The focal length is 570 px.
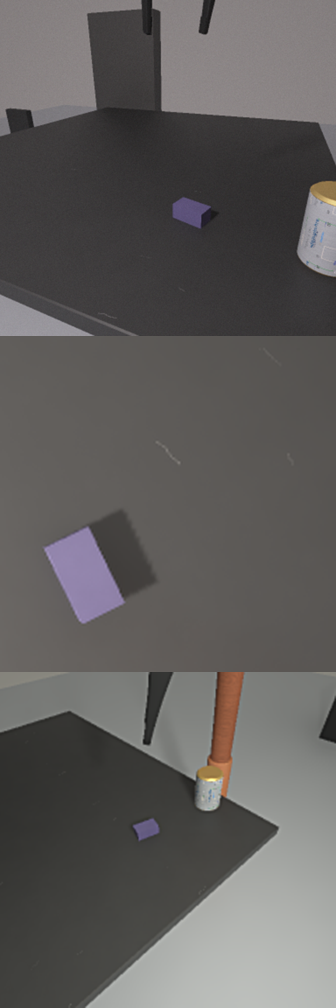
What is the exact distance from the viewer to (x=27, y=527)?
416 mm

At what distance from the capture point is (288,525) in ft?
1.540

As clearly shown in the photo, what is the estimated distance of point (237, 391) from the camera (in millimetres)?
465

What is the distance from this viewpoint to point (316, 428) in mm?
480

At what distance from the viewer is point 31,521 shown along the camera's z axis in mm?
417
